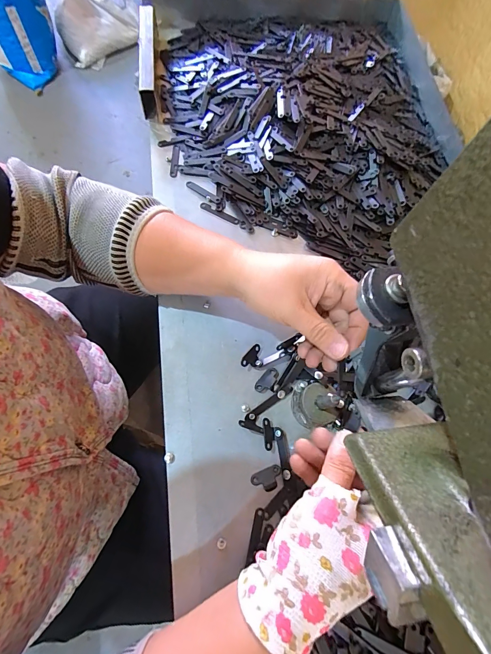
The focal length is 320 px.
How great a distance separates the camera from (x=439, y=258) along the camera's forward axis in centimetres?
8.7

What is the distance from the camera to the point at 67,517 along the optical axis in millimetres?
262

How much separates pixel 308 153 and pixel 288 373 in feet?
0.925

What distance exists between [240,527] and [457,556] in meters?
0.226

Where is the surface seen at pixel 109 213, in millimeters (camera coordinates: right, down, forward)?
(-124, -103, 291)

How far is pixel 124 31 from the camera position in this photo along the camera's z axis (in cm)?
153.0

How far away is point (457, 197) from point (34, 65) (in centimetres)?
202.6

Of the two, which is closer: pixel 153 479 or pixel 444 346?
pixel 444 346

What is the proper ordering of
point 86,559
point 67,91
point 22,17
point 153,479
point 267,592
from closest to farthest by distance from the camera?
point 267,592 → point 86,559 → point 153,479 → point 22,17 → point 67,91

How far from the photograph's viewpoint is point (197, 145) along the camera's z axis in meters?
0.419

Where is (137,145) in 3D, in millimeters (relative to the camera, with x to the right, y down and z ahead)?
(-511, -858, 1503)

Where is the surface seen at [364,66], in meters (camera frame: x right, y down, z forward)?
(0.174, -0.381, 0.467)

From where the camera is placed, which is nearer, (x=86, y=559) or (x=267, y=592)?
(x=267, y=592)

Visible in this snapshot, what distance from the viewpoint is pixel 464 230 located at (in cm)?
7.8

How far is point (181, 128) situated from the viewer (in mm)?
426

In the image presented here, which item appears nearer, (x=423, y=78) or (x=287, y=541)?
(x=287, y=541)

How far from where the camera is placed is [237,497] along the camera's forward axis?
29.2 centimetres

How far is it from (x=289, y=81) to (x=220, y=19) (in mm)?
180

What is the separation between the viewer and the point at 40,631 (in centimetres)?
33.7

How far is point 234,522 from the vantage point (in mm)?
286

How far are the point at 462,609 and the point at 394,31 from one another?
0.725 metres

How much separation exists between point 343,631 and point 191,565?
5.23 inches

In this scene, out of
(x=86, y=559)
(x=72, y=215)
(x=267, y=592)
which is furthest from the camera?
(x=86, y=559)
